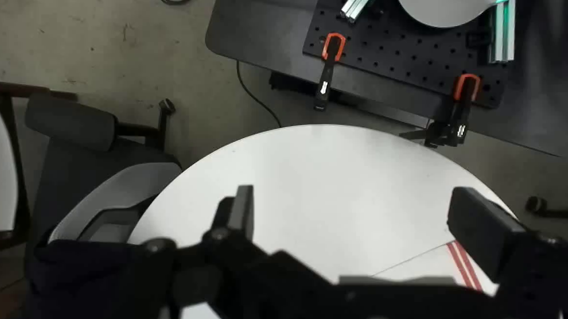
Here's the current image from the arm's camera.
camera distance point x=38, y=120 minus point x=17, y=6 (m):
-0.805
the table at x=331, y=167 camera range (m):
0.723
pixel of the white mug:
not visible
